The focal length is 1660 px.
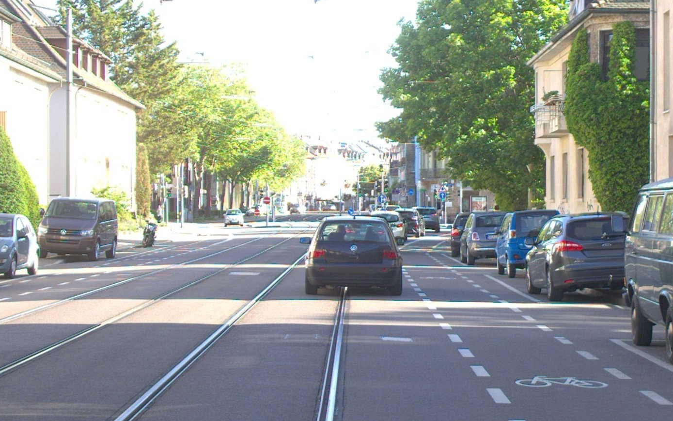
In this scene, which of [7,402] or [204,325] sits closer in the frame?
[7,402]

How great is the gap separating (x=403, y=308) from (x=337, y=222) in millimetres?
3146

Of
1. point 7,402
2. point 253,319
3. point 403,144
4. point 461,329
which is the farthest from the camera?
point 403,144

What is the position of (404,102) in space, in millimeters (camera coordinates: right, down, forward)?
(2766, -4390, 67862)

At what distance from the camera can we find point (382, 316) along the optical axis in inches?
942

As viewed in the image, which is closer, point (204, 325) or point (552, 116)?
point (204, 325)

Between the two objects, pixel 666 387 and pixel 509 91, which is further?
pixel 509 91

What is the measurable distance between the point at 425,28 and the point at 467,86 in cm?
364

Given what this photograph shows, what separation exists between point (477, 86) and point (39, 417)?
51122mm

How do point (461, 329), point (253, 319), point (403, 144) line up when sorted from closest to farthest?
point (461, 329)
point (253, 319)
point (403, 144)

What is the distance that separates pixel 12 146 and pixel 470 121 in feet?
59.2

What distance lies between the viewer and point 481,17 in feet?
213

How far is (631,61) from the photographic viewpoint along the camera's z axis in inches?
1770

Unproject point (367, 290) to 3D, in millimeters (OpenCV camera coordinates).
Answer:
(542, 1379, 28646)

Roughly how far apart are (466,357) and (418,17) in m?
50.6

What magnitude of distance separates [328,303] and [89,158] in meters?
50.5

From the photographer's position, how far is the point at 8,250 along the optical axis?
124 ft

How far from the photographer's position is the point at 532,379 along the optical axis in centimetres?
1535

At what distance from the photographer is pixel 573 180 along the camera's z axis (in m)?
56.9

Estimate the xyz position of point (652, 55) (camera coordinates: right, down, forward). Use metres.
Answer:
(8.60, -4.19, 45.10)

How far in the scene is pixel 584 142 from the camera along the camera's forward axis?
5405 cm

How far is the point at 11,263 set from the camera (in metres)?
38.0

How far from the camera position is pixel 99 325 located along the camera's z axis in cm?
2177
